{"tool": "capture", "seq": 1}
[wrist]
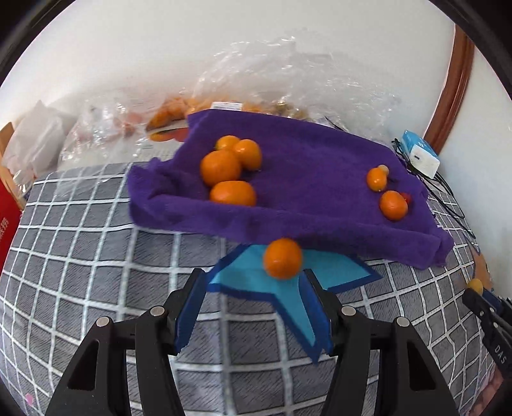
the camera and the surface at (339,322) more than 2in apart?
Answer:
Yep
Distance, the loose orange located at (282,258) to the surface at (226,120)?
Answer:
~9in
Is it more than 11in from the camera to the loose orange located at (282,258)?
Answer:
Nope
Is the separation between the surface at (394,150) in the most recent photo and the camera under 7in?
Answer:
Nope
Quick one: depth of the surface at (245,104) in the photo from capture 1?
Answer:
~12in
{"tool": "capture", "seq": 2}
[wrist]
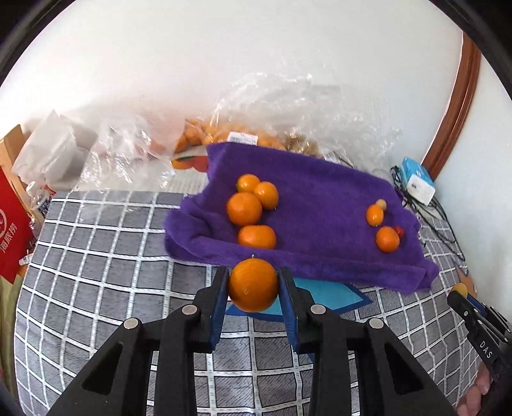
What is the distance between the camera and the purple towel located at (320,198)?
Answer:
~12in
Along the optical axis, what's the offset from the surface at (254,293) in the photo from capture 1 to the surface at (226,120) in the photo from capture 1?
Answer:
~5in
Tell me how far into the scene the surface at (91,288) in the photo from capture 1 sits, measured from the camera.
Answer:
~5in
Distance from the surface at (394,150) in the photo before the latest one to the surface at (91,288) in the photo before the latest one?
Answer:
~24in
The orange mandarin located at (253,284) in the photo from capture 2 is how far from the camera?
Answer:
~4in
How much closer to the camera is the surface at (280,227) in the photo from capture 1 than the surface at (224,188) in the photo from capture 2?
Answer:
4in
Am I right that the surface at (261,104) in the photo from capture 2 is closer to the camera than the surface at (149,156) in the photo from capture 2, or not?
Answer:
Nope
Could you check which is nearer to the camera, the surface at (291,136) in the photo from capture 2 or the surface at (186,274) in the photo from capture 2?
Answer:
The surface at (186,274) in the photo from capture 2
